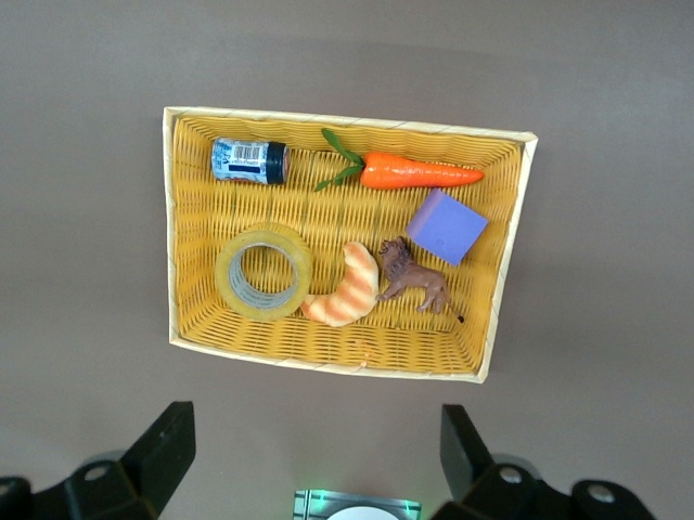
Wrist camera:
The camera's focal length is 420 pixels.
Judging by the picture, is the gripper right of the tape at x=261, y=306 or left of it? Right.
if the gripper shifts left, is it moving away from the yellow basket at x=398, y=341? Yes.
